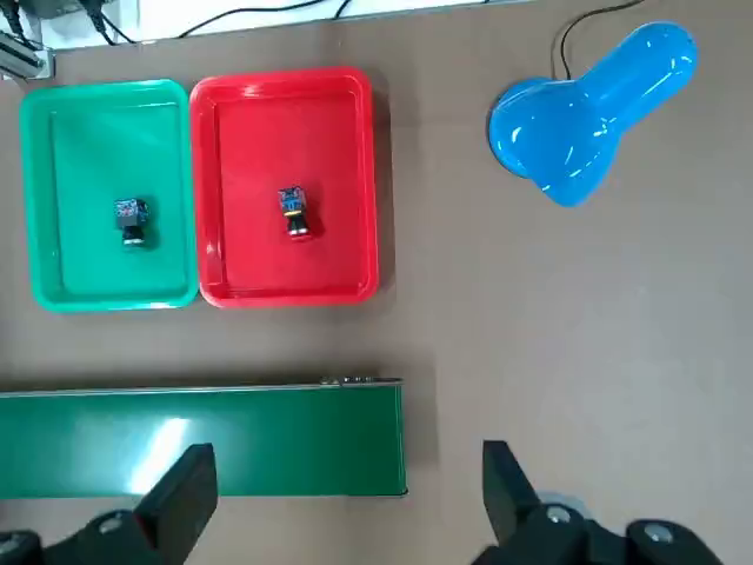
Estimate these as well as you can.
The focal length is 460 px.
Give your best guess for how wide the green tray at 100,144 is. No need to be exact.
259 millimetres.
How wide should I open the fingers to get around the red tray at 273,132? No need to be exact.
258 millimetres.
